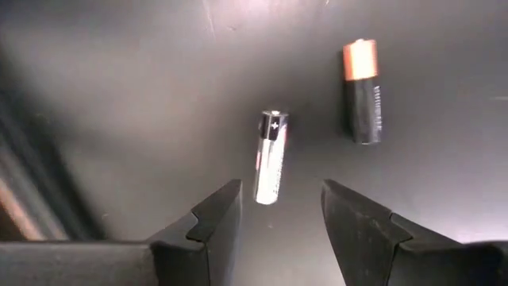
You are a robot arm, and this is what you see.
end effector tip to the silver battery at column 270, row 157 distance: 52 mm
